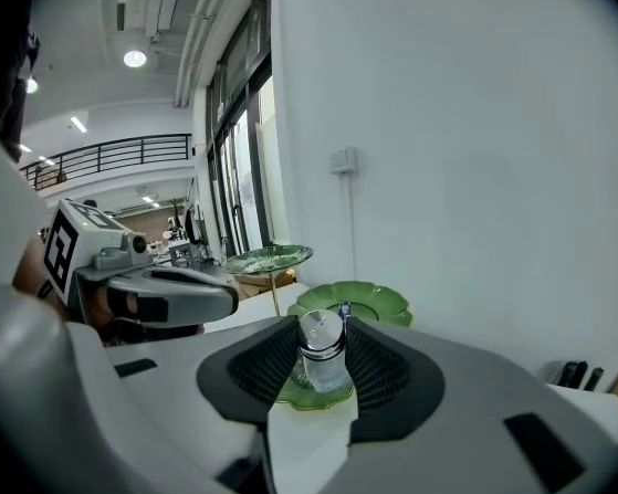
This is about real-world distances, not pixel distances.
Q: distance between point (199, 181) and point (224, 97)? Roughly is fine. Reply in plain English.

Roughly 2003 mm in a straight line.

how far is point (346, 92) from point (239, 139) in real life
Roughly is fine. Reply in plain English.

~2042 mm

Farther one, point (224, 97) or point (199, 181)? Reply in plain English.

Probably point (199, 181).

Distance between point (436, 312) and point (397, 267) please
Roughly is fine. Reply in plain English.

Approximately 183 mm.

Compare point (239, 139) with point (394, 255): which one is closer to the camera? Reply in plain English.

Point (394, 255).

